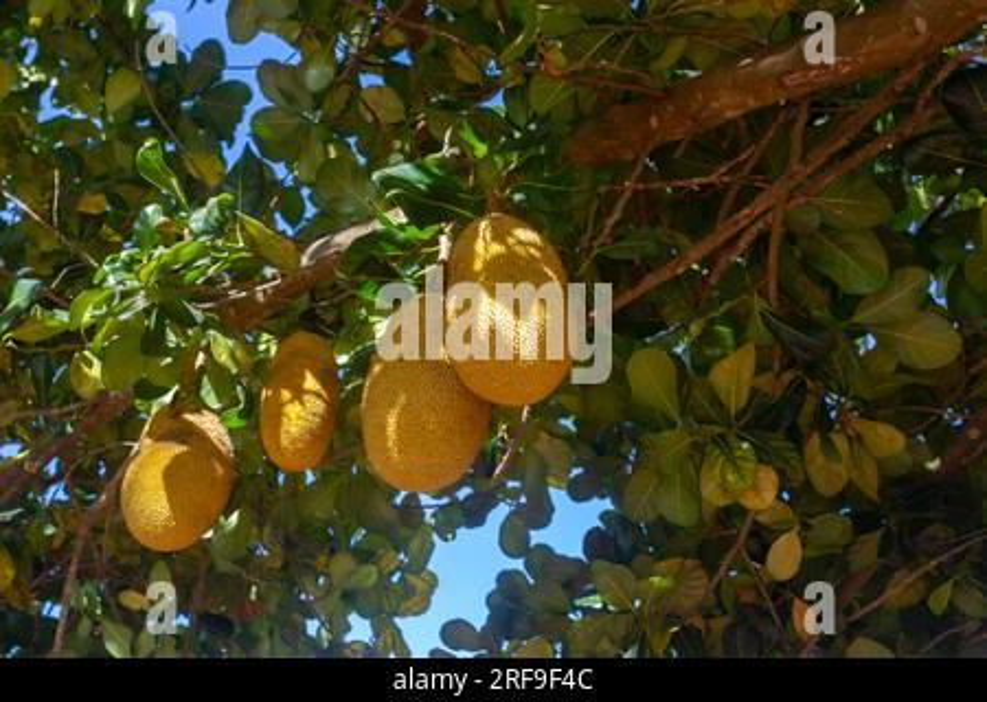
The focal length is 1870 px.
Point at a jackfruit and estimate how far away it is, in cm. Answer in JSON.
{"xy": [520, 327], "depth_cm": 300.4}
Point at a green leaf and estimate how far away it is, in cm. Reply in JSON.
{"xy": [665, 481], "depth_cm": 360.2}
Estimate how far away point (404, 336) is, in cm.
322.8
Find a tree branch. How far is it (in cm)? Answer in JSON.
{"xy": [295, 281], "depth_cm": 343.9}
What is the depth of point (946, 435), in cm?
404.1
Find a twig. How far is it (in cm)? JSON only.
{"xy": [770, 194], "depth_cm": 342.3}
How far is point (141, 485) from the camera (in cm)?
352.9
